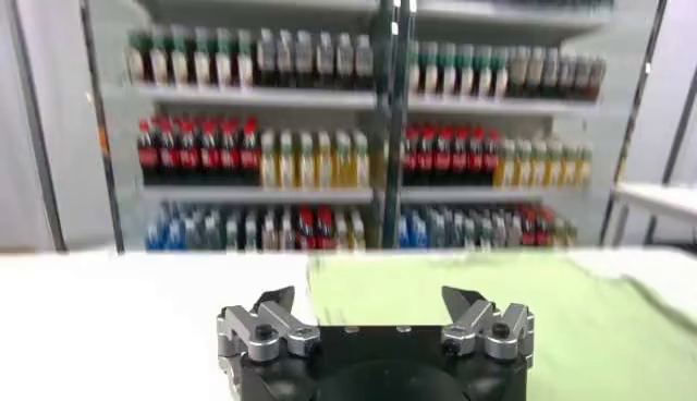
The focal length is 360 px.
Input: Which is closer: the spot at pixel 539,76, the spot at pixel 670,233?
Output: the spot at pixel 539,76
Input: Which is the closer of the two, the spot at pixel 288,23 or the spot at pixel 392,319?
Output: the spot at pixel 392,319
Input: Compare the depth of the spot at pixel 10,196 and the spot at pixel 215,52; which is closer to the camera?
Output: the spot at pixel 215,52
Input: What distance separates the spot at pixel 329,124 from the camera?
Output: 136 centimeters
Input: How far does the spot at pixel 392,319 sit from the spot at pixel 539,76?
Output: 126 centimeters
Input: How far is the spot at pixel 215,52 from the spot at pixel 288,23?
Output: 28 centimeters
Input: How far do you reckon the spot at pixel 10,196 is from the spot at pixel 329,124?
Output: 174 centimeters
